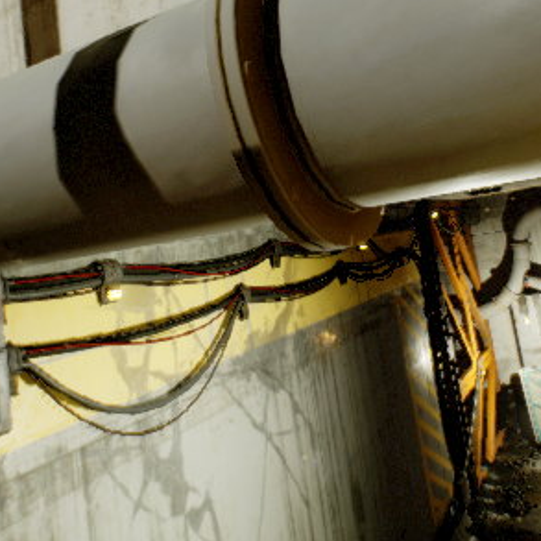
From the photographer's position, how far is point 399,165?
940 millimetres

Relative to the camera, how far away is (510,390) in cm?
1867

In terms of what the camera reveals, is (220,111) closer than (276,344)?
Yes

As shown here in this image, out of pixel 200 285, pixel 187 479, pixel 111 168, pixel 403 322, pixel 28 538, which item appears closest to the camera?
pixel 111 168

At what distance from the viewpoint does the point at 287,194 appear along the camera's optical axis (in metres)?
0.95

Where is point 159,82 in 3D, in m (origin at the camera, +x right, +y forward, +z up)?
(-0.20, 1.04, 0.35)

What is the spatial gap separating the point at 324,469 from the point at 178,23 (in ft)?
27.1

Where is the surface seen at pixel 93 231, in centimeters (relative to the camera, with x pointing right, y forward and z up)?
(-39, 132, 9)

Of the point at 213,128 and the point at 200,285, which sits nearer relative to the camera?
the point at 213,128

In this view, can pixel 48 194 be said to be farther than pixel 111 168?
Yes

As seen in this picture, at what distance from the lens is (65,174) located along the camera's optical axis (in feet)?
3.95

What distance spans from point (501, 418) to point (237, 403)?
14152 millimetres

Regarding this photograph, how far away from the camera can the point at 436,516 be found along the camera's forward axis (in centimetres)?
1231

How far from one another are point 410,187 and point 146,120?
0.49m

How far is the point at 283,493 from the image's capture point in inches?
305

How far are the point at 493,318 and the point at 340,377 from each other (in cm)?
1110

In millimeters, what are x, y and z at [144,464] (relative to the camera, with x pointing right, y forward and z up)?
(-1122, 5822, -1675)

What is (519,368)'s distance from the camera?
1785 centimetres

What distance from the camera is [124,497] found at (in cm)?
559

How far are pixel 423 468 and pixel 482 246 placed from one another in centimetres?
886

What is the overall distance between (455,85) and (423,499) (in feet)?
39.8

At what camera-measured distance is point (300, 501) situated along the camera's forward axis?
8071 millimetres

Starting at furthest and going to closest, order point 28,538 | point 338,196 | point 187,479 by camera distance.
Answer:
1. point 187,479
2. point 28,538
3. point 338,196
